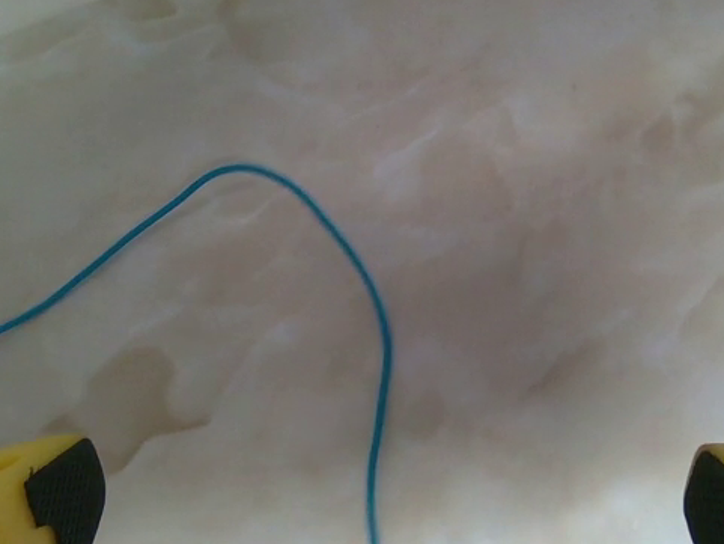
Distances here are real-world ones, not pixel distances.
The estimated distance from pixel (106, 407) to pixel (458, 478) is 0.092 meters.
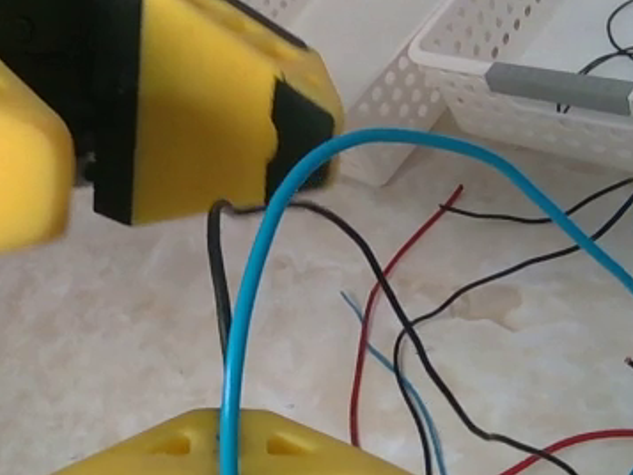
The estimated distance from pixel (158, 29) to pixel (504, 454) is 0.286 meters.
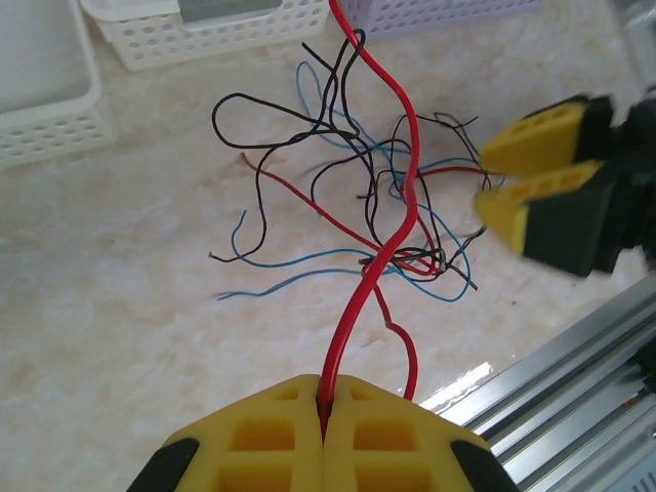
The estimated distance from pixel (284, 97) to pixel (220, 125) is 0.067 meters.
